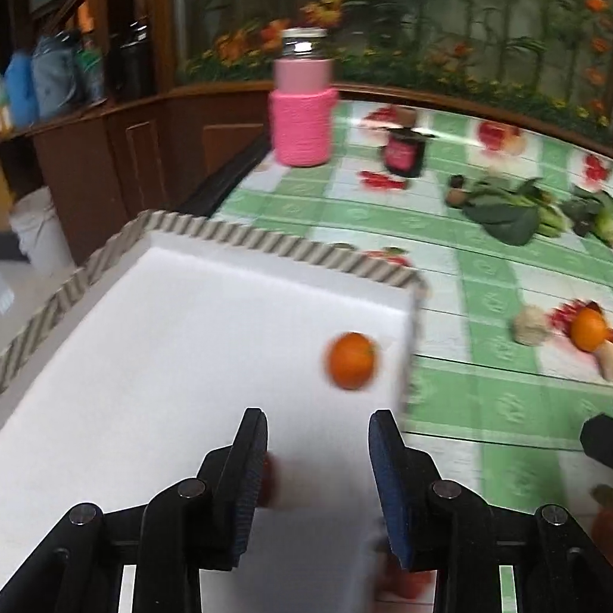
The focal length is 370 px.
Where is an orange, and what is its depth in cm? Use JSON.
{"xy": [351, 357], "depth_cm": 20.1}
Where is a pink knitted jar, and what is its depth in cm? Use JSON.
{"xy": [302, 120], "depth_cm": 39.6}
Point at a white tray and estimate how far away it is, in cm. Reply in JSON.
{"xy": [186, 324], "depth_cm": 23.6}
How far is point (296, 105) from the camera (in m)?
0.380
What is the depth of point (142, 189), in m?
1.271
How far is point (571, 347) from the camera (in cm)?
24.7
